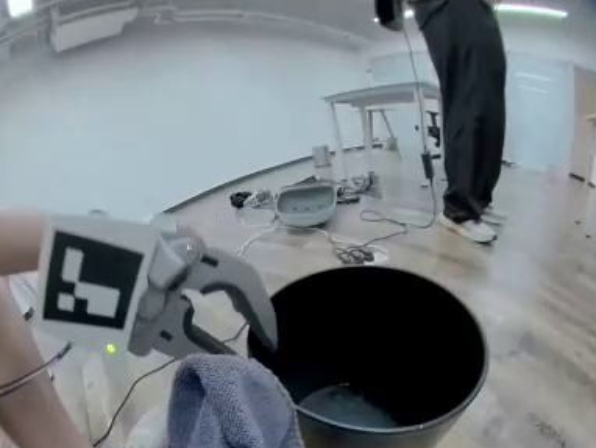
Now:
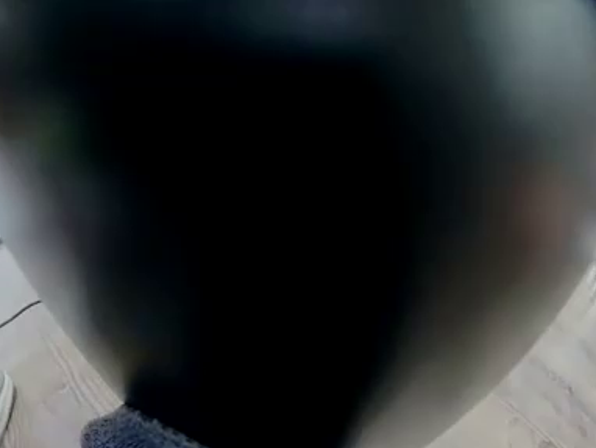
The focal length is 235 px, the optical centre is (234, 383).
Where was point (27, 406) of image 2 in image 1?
hidden
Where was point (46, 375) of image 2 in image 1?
hidden
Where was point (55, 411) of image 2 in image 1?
hidden
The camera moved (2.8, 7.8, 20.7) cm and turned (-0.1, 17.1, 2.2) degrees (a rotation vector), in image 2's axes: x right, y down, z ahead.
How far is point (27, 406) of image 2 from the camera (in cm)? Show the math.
Same point in image 1: hidden, so can't triangulate
Estimated depth ≈ 24.4 cm
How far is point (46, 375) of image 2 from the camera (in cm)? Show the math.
Same point in image 1: hidden, so can't triangulate
Estimated depth ≈ 27.4 cm
